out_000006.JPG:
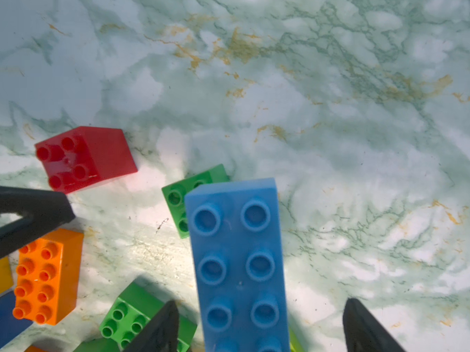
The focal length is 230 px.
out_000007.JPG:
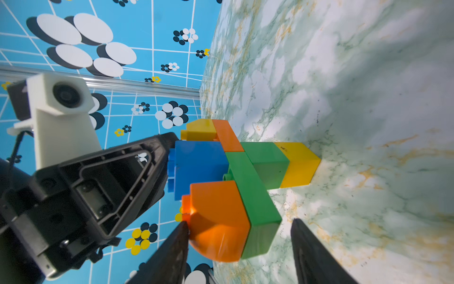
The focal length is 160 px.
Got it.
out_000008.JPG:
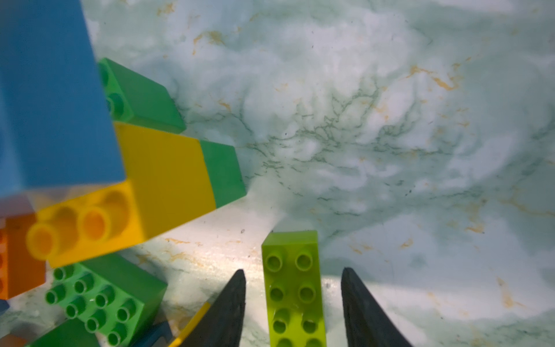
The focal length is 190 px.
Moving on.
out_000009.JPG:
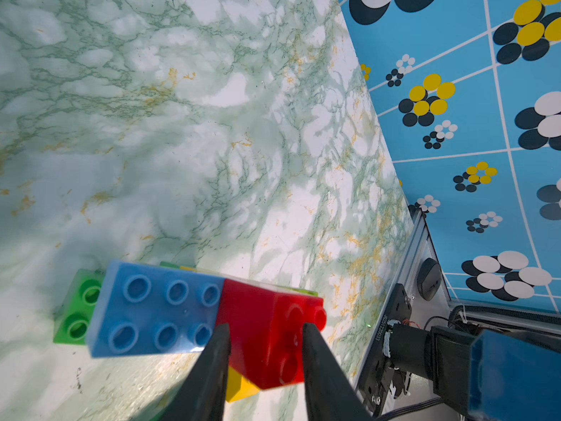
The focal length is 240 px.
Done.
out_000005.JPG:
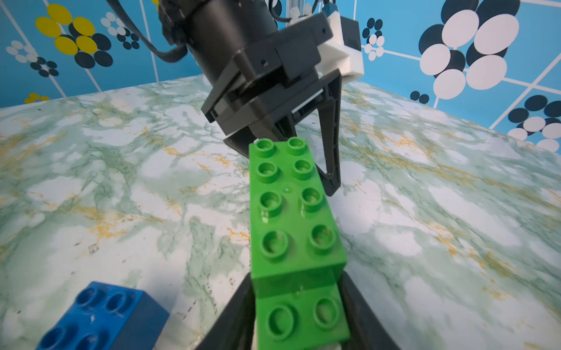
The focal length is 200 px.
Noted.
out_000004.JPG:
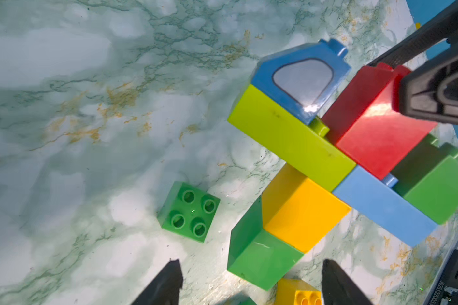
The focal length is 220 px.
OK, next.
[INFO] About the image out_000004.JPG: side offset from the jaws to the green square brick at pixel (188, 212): 4.1 centimetres to the left.
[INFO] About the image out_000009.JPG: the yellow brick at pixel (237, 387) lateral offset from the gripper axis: 1.9 centimetres to the left.
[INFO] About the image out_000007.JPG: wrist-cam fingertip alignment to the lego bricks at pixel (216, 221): 1.0 centimetres to the left, 1.9 centimetres up.
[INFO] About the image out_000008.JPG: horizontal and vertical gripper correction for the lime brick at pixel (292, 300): 0.1 centimetres to the right, 0.3 centimetres down.
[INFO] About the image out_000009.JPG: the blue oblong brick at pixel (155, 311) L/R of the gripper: Left.
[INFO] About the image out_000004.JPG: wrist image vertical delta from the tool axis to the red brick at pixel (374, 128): 4.9 centimetres up.
